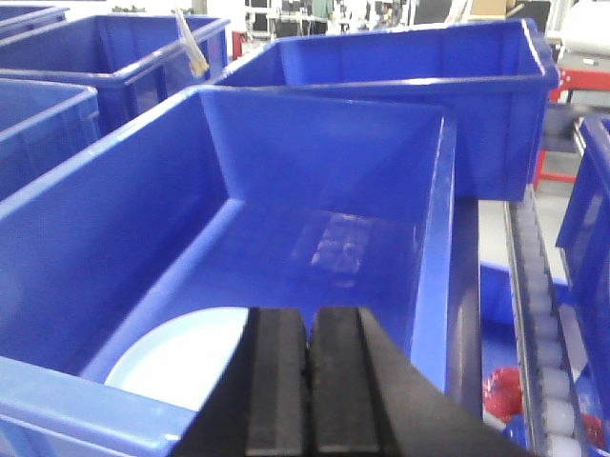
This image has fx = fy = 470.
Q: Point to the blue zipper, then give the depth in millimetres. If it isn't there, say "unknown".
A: unknown
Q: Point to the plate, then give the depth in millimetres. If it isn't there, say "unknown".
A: (182,358), 412 mm
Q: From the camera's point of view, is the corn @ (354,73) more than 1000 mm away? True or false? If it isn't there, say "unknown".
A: unknown
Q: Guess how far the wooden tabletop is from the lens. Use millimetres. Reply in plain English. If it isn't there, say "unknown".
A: unknown
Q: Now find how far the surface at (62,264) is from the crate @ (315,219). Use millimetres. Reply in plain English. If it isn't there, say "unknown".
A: Best guess: 334 mm.
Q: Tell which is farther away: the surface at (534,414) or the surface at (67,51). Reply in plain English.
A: My answer is the surface at (67,51).
